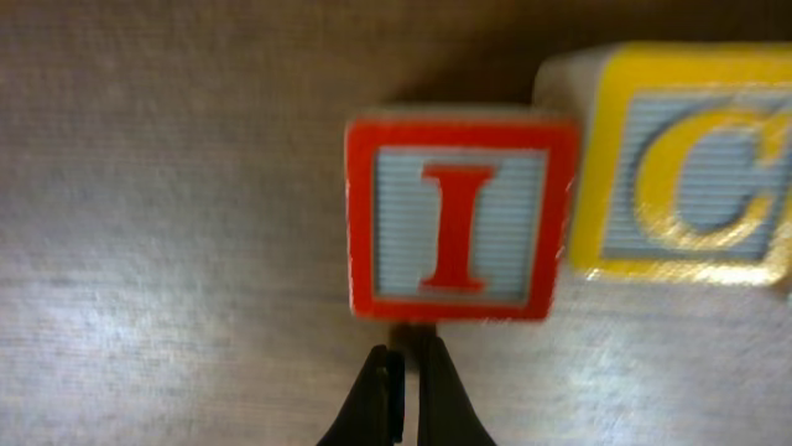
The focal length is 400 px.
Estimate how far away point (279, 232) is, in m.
0.09
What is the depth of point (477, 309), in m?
0.06
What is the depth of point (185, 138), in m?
0.09
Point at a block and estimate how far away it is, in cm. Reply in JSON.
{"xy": [460, 174], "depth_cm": 5.6}
